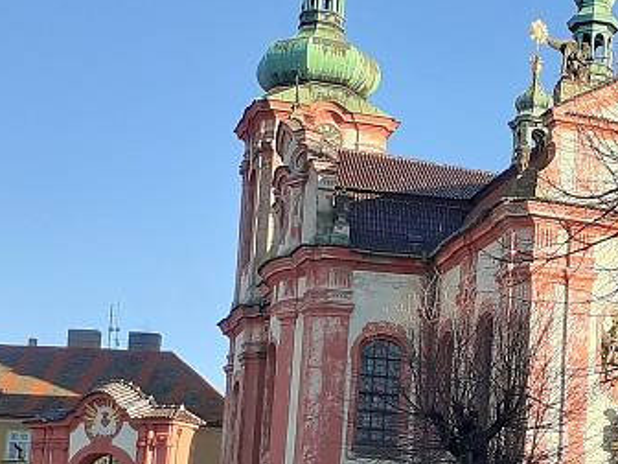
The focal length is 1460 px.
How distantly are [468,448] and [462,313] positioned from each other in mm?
10946

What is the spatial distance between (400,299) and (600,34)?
1821cm

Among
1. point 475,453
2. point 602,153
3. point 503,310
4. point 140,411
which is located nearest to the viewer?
point 602,153

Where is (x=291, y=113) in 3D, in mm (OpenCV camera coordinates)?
(-604, -4023, 50280)

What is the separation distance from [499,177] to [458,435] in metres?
23.7

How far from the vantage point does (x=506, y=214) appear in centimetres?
3672

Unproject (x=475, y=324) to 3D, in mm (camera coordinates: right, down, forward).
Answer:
(3026, 1694, 26659)

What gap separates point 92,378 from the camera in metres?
64.4

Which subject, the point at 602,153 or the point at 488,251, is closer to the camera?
the point at 602,153

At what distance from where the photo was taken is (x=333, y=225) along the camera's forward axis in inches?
1696

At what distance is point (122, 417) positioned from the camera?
42.2 metres

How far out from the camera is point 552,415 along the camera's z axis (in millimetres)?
33586

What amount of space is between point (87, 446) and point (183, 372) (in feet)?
68.1

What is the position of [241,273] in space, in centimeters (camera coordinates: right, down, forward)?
(-235, 146, 5126)

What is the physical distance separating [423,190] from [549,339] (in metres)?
12.1

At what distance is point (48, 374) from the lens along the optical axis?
64.8 metres

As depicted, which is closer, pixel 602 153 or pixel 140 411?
pixel 602 153

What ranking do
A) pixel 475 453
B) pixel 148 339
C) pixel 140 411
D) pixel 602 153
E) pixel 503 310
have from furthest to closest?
pixel 148 339
pixel 140 411
pixel 503 310
pixel 475 453
pixel 602 153

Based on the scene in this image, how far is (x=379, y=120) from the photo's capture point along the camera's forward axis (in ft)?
168

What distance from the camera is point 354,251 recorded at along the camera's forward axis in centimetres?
4239

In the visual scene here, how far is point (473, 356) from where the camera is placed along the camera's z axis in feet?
70.3

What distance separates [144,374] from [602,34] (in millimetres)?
23798

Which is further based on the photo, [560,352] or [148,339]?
[148,339]
